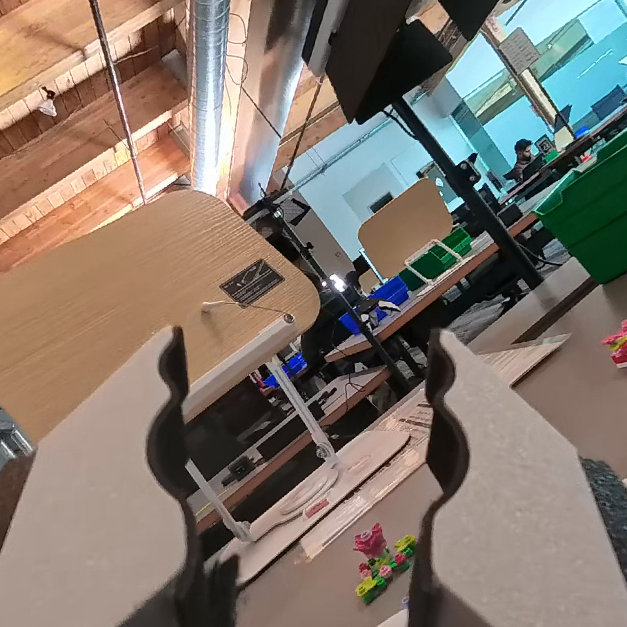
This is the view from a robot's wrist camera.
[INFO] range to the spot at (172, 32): 468.3 centimetres
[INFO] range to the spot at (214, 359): 56.7 centimetres
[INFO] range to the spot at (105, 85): 465.8 centimetres
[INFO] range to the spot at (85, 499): 7.9 centimetres
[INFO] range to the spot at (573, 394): 37.6 centimetres
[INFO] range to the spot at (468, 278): 208.2 centimetres
